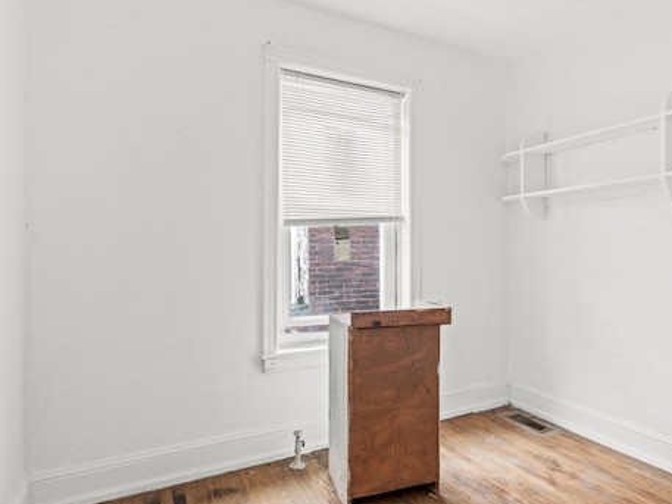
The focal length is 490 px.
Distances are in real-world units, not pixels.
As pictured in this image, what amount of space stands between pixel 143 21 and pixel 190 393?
186 centimetres

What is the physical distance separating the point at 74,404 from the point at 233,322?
0.79 metres

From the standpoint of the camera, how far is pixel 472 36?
3.14m

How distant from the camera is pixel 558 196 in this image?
3.13 meters

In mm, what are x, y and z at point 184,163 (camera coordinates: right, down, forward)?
(-759, -449, 2573)

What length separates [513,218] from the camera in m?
3.50

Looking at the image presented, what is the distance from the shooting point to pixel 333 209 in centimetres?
300

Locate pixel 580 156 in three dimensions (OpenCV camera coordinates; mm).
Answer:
(1575, -617, 2986)

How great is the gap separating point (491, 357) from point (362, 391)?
1.63 m

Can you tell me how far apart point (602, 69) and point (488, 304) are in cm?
171

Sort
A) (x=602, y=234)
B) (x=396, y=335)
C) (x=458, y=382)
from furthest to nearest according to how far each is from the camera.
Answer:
(x=458, y=382) → (x=602, y=234) → (x=396, y=335)

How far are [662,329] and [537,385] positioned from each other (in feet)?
3.35

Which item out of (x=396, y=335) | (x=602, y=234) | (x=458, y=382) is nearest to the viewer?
(x=396, y=335)

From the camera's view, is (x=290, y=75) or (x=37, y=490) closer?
(x=37, y=490)

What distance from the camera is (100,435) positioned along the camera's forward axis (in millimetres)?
2419

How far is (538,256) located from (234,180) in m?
2.10

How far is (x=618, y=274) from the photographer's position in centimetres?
274

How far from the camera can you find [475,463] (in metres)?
2.61

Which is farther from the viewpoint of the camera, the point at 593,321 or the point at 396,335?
the point at 593,321

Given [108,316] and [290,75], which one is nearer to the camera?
[108,316]

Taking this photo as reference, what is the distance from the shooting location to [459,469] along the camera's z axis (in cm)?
256

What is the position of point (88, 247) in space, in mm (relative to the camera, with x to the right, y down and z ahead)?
(-1140, -21, 2409)

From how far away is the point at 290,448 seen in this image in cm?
280
